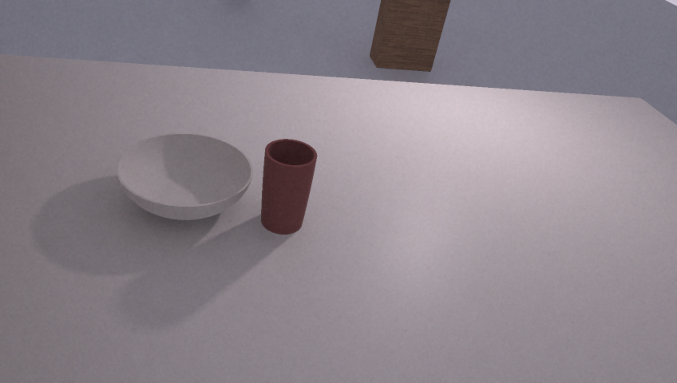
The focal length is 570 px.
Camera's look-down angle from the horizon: 34 deg
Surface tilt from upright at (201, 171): 57 deg
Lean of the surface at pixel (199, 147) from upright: 25 deg
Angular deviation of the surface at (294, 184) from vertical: 2 deg
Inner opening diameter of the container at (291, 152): 57 millimetres
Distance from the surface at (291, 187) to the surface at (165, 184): 200 millimetres
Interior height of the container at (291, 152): 101 millimetres
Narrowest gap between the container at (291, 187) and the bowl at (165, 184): 17 millimetres
